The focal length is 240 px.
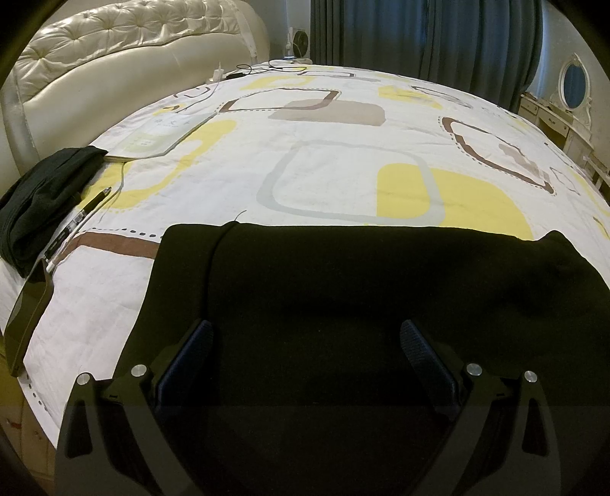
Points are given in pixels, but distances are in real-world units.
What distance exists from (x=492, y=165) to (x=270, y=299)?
0.360 meters

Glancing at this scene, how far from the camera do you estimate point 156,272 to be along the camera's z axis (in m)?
0.115

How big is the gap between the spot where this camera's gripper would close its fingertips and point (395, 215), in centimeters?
10.4

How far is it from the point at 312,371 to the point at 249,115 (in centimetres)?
41.0

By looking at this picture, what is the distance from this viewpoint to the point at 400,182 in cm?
20.2

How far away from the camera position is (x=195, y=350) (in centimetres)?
8.2

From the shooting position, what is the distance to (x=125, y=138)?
0.329 meters

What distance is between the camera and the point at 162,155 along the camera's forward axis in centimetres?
27.4

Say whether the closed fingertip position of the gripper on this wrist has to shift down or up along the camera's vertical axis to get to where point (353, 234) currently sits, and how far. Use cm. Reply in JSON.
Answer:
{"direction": "up", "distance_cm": 4.5}

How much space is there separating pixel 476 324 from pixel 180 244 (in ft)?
0.559

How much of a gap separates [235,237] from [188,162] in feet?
0.635

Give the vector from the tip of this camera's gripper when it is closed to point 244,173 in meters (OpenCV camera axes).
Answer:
(-0.062, -0.116, 0.086)

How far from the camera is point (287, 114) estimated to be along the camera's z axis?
343 mm

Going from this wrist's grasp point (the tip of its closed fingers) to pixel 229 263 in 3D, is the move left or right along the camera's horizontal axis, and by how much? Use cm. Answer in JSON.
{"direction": "left", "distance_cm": 3.9}

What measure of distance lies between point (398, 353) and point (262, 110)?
441 millimetres

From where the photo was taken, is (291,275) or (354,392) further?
(291,275)

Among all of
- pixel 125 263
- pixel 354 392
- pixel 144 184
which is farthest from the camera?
pixel 144 184

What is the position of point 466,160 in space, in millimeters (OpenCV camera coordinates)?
(221, -131, 248)

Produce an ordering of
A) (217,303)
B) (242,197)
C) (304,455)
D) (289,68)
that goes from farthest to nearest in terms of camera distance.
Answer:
(289,68), (242,197), (217,303), (304,455)

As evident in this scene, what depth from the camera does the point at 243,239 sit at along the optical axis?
122 millimetres

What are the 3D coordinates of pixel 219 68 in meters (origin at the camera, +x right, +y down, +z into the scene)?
(-0.356, -0.755, 0.667)

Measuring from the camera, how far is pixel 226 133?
0.300 metres

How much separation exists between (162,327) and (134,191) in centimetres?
21.0

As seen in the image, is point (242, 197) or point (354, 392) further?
point (242, 197)

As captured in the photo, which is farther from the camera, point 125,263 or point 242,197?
point 242,197

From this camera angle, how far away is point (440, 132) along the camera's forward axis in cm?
31.3

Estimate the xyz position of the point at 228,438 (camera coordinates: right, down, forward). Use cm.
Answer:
(-3.1, 7.4, 6.8)
